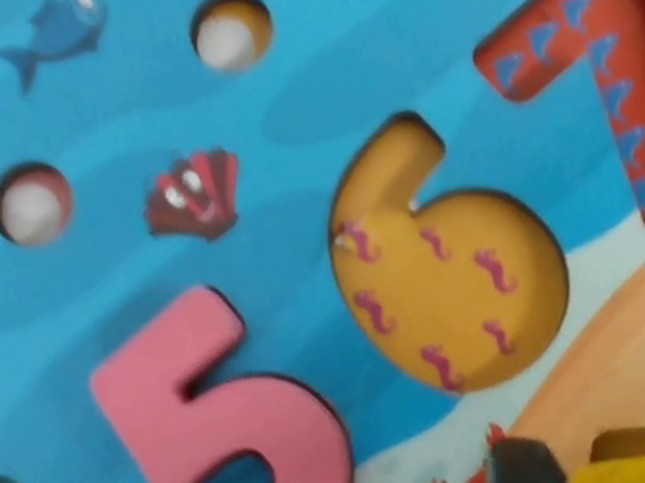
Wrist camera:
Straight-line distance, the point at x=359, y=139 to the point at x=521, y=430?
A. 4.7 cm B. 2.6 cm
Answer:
A
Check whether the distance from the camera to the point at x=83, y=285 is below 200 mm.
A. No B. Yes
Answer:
B
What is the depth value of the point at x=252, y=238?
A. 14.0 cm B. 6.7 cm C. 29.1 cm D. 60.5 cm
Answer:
A
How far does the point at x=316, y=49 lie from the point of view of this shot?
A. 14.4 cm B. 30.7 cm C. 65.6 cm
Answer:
A
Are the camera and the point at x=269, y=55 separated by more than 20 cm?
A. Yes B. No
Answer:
B
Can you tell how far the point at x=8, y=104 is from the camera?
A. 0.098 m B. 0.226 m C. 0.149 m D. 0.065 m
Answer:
C
